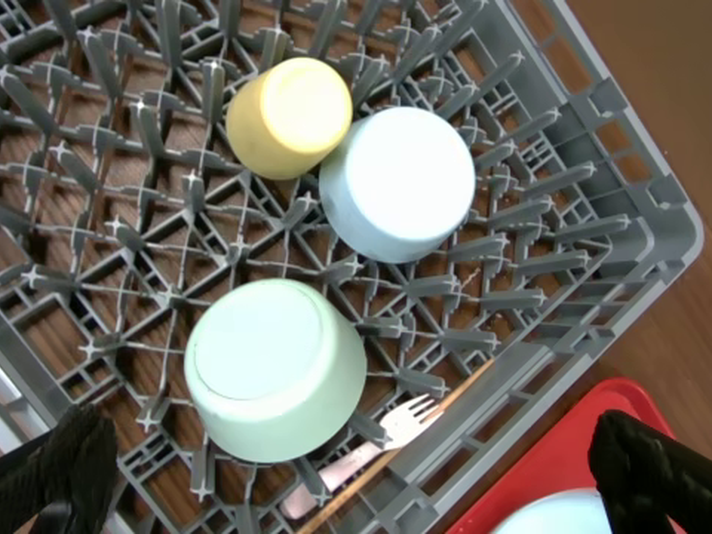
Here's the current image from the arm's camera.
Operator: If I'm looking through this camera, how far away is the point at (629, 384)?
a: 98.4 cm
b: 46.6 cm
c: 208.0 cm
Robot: b
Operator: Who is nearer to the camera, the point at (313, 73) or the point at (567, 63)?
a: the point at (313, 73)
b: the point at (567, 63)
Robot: a
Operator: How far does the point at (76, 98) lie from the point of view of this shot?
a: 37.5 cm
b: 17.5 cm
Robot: a
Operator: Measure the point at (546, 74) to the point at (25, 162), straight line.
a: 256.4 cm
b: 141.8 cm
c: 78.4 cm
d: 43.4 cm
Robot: d
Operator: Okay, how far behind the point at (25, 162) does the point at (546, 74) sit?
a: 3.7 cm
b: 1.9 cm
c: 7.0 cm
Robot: c
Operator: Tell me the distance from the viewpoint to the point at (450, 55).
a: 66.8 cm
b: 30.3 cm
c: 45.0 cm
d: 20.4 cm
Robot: c
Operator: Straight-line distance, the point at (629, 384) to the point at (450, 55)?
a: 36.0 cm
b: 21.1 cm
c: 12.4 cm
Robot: a
